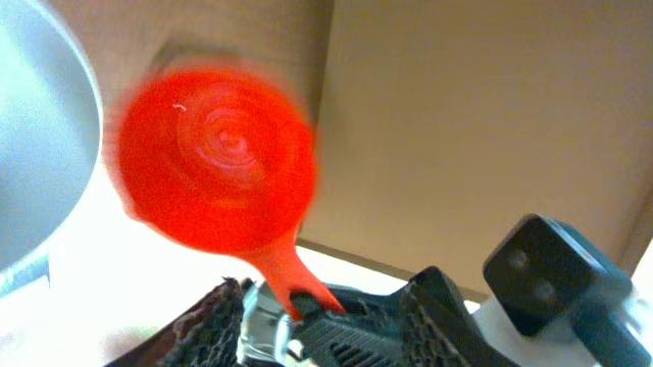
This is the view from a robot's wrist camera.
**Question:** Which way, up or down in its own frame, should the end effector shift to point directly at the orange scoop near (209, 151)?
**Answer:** up

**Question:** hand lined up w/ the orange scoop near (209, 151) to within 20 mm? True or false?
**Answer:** False

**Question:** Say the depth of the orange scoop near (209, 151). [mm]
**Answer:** 96

